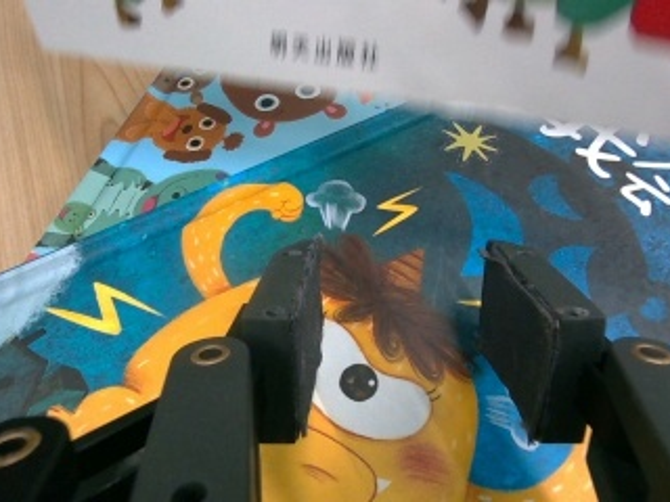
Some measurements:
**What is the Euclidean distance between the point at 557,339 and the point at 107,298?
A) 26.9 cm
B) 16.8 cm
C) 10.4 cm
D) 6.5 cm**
C)

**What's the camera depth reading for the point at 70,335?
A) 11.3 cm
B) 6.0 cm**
A)

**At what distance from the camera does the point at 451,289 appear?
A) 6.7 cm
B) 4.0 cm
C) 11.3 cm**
C)

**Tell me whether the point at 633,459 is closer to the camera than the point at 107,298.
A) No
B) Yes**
B)

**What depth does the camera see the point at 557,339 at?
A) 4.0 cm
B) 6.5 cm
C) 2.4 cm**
B)

